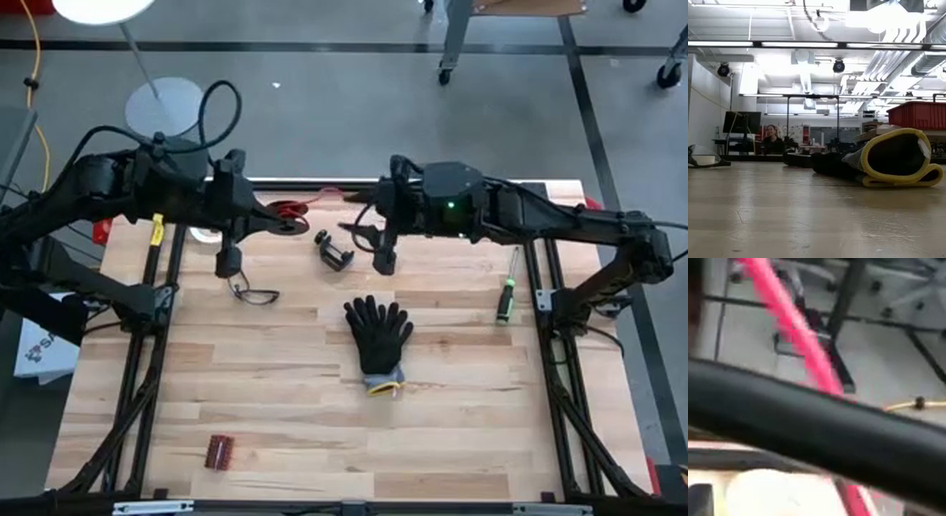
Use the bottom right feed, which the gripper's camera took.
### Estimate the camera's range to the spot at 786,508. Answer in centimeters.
About 62.0 cm.

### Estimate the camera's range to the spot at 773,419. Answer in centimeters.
About 5.2 cm.

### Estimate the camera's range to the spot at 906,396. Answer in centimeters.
About 259.7 cm.

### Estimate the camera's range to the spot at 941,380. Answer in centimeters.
About 285.6 cm.

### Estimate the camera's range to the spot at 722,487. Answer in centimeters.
About 63.1 cm.

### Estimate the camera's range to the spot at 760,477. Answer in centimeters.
About 64.7 cm.

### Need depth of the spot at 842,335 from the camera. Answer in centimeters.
About 293.4 cm.

